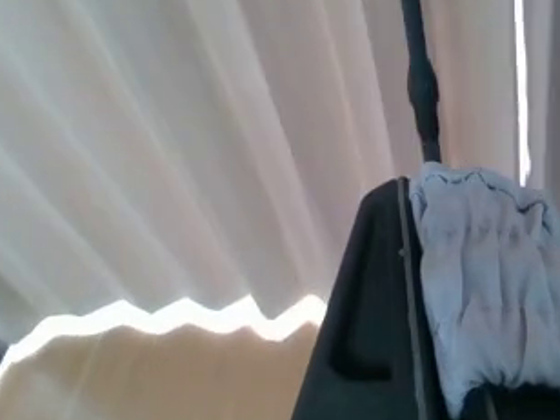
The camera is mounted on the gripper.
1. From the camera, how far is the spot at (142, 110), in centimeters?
103.7cm
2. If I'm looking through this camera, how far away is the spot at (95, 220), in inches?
51.2in
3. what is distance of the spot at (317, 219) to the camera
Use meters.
1.165m
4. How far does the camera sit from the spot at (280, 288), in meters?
1.374m
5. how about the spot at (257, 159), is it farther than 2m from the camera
No
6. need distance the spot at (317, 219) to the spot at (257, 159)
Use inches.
6.9in
